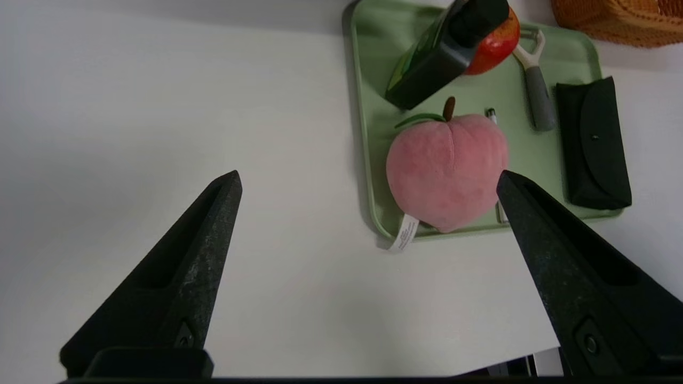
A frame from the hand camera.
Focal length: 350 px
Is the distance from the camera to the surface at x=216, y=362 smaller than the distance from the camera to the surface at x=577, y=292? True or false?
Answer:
false
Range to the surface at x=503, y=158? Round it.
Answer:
30 centimetres
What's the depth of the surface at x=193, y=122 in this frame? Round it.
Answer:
30 centimetres
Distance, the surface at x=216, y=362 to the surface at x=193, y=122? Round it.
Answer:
20 centimetres
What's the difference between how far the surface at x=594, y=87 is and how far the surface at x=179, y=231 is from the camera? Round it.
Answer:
34 centimetres
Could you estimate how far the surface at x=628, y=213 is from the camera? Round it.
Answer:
47 centimetres
